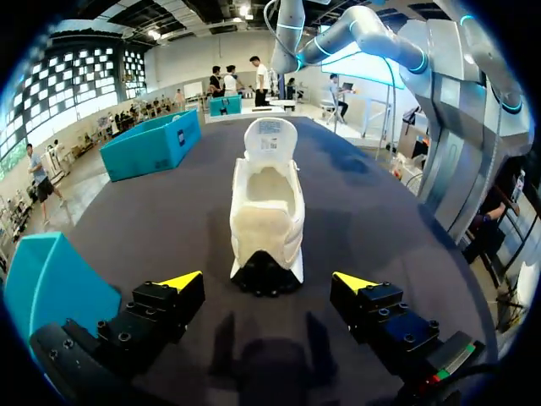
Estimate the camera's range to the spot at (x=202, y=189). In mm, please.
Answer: 391
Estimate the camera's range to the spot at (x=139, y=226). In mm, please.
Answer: 298
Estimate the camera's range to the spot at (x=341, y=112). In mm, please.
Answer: 3439
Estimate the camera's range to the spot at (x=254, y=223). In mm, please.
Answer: 154
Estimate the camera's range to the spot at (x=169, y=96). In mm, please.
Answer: 5145
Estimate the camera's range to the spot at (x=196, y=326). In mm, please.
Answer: 167
